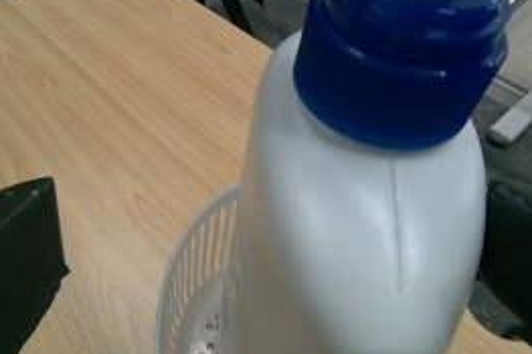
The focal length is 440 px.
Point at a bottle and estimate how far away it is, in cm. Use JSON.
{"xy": [355, 263], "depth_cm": 6.7}
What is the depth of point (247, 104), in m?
0.392
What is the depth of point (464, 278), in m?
0.070
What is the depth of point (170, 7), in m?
0.487
